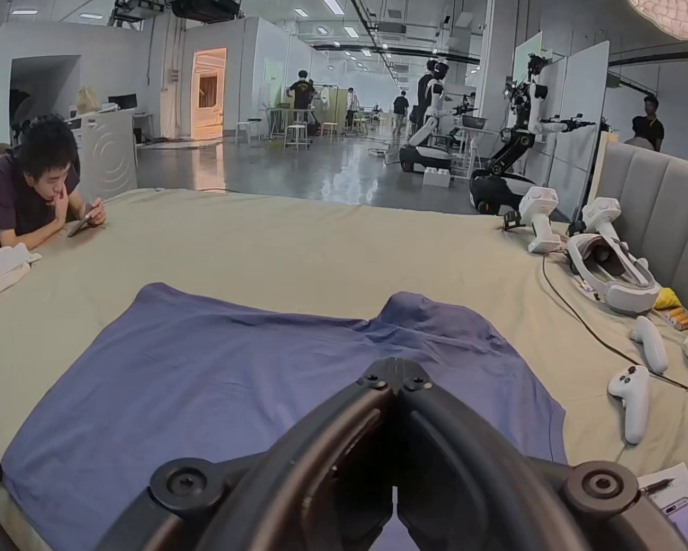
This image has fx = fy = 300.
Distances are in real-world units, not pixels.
The Euclidean distance from the point at column 185, row 29 to the point at column 235, row 69 measures 2.0 m.
The depth of the point at column 450, row 197 is 2.9 m.
The point at column 298, row 140 sits 5.1 m from the camera.
The estimated depth of the point at column 354, row 145 from the camera is 5.5 m.
The point at column 354, row 145 and the point at column 211, row 259 are 5.4 m apart.
The point at column 185, row 29 lies at roughly 5.1 m from the camera.
